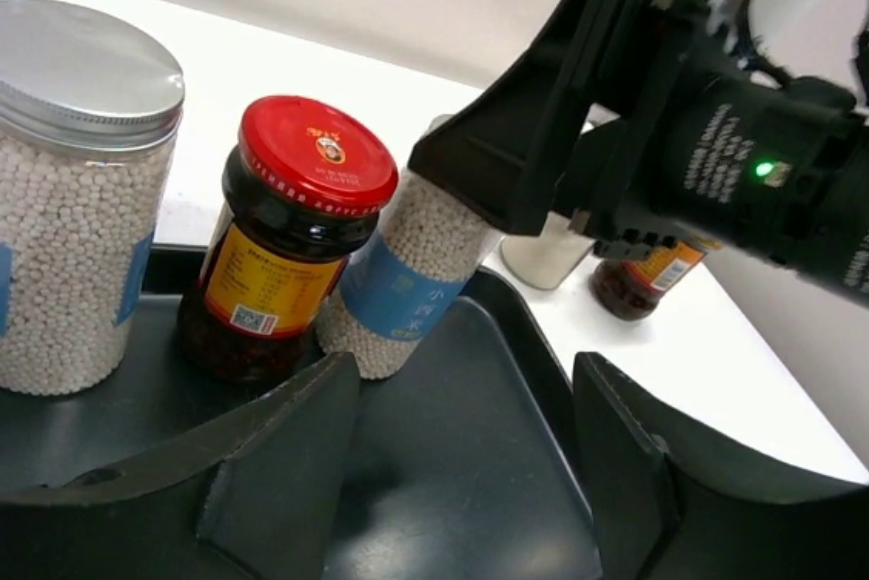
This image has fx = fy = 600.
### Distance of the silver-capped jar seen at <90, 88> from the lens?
17.5 cm

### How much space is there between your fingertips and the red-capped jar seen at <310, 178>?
11.4 cm

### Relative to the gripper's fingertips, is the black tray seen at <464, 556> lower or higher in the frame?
lower

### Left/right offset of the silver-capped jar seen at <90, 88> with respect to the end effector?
11.1 cm to the left

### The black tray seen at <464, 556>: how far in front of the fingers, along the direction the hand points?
1.2 cm

